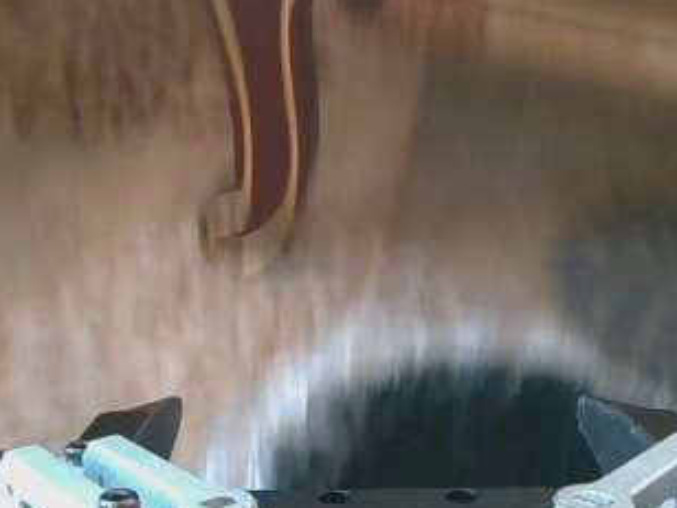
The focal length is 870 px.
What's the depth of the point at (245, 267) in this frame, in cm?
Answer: 81.9
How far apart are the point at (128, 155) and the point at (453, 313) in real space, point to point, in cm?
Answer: 39.5
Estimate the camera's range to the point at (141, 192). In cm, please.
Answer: 88.6
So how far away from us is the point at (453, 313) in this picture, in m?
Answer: 0.804
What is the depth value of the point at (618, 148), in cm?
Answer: 112.1
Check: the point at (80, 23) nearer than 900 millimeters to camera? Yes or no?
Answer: No.
